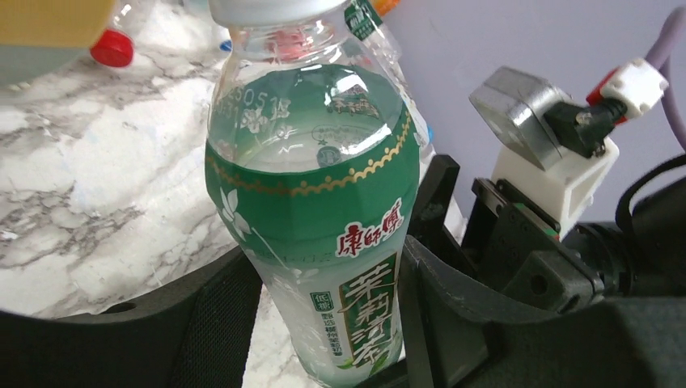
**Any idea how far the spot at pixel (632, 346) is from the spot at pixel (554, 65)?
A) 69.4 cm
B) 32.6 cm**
A)

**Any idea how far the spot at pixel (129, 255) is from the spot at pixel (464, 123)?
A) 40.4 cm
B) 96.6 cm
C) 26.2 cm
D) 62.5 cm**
D)

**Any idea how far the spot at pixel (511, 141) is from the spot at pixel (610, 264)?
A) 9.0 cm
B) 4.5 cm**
A)

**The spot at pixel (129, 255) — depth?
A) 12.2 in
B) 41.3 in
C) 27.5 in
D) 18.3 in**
A)

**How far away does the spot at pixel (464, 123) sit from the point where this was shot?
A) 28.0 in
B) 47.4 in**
A)

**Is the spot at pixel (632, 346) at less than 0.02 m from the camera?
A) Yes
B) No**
B)

